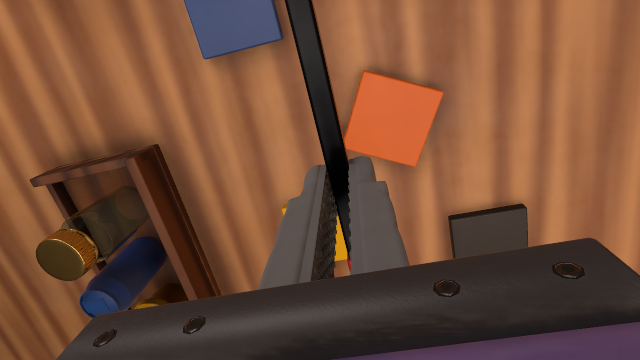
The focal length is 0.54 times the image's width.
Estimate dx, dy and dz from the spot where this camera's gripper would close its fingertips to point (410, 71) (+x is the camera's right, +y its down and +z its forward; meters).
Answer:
(0.076, -0.106, 0.158)

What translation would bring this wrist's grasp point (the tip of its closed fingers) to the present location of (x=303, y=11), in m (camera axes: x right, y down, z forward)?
(-0.019, -0.070, -0.040)

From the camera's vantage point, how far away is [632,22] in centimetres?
31.4

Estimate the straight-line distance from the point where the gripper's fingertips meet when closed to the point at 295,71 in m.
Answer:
0.201

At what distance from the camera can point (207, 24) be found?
329 millimetres

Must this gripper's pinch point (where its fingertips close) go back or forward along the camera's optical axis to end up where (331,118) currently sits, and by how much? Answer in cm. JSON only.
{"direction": "back", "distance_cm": 2.4}

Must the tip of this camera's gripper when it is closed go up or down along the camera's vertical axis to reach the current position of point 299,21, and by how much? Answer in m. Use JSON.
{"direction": "up", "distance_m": 0.067}

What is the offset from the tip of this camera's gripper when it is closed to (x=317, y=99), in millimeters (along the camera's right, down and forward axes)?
(-13, -37, -26)

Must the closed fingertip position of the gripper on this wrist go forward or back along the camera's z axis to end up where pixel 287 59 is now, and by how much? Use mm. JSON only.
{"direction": "forward", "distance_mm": 162}

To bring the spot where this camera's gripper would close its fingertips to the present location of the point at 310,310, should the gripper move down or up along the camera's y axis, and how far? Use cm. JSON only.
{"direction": "down", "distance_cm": 2.4}

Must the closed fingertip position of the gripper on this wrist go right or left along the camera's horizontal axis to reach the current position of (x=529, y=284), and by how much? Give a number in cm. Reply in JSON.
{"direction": "right", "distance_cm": 2.4}

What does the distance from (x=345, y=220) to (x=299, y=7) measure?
10.1cm

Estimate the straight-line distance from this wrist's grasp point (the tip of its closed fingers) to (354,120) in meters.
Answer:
0.180

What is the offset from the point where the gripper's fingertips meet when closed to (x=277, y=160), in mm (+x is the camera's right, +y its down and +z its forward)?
(-59, -22, 203)

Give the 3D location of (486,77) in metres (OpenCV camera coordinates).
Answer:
(0.160, -0.098, 0.340)

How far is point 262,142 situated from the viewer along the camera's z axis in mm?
382

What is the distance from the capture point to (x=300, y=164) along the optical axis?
0.388 meters

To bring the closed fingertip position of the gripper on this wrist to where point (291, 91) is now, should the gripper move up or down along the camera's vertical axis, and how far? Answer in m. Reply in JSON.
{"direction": "up", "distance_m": 0.091}
